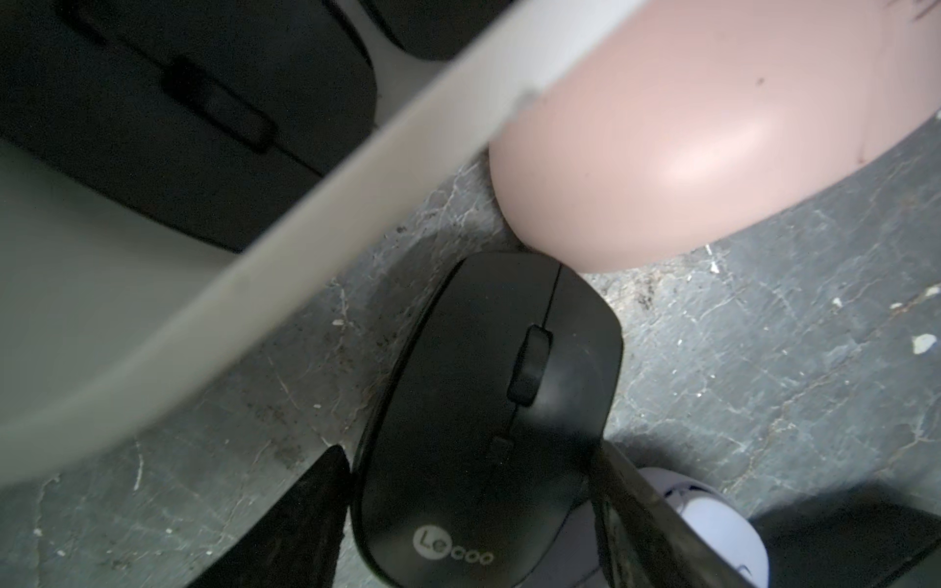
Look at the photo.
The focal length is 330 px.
> After a horizontal flip (left swapped with right), which half of the image would the pink mouse at (662, 152) be in, right or left?
left
> To push the pink mouse at (662, 152) away from the black mouse at (489, 397), which side of the pink mouse at (662, 152) does my hand go on, left or right, from the camera's view?
left
> In pixel coordinates where y counts downward from the top row, which of the black mouse at (489, 397) or the pink mouse at (662, 152) has the smaller y value?
the pink mouse
> If a level laser beam moves downward across the image from its top, which of the black mouse at (489, 397) or the pink mouse at (662, 152) does it cross first?
the pink mouse
